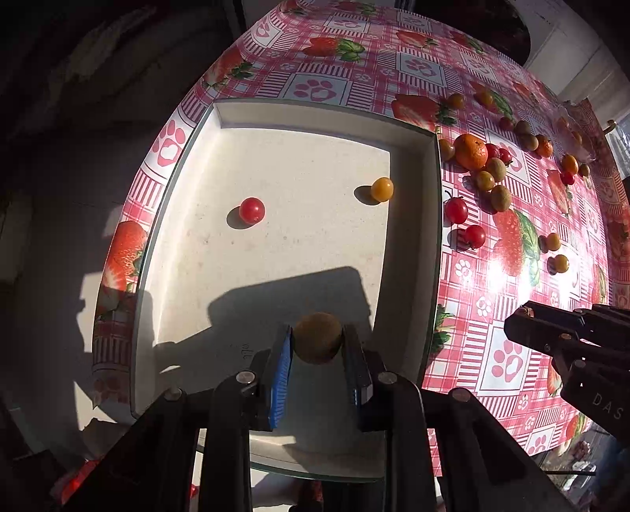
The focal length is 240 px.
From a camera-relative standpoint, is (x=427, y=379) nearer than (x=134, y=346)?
No

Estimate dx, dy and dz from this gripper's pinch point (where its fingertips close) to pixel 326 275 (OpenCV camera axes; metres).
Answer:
(0.008, -0.029, 0.055)

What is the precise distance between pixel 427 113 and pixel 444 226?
149 millimetres

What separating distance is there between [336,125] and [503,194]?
0.18 m

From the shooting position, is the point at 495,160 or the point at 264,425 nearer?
the point at 264,425

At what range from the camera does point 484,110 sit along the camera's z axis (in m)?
0.23

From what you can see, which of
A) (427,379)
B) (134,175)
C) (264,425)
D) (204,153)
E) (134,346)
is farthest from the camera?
(134,175)

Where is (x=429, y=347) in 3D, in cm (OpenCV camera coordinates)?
(7.6, 5.3, 14.5)

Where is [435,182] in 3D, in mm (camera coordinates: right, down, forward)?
(98, -70, 174)

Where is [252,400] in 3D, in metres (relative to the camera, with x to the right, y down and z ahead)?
(-0.020, 0.042, 0.067)

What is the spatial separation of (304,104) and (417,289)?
18.6cm

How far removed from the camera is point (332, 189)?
19.8cm

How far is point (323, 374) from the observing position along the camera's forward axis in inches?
6.79

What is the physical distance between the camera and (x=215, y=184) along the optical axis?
0.20m

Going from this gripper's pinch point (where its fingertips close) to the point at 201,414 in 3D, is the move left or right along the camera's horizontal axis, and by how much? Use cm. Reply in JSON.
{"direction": "left", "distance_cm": 3.6}

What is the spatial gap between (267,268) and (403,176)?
0.15 metres

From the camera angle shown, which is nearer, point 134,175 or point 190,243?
point 190,243

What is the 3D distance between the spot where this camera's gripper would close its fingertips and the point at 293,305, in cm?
5.4

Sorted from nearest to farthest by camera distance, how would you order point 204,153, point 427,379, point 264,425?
1. point 264,425
2. point 427,379
3. point 204,153

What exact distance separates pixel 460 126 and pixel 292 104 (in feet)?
0.67

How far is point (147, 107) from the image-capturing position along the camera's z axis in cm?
78.3

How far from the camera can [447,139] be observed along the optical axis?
0.22 m

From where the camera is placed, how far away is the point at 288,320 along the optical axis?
0.587 ft

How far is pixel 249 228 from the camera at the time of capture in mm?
191

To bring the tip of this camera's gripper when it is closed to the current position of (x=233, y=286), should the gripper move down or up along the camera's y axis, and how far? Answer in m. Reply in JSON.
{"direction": "up", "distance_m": 0.021}

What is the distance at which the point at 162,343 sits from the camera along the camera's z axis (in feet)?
0.57

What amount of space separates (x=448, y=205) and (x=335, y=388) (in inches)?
7.12
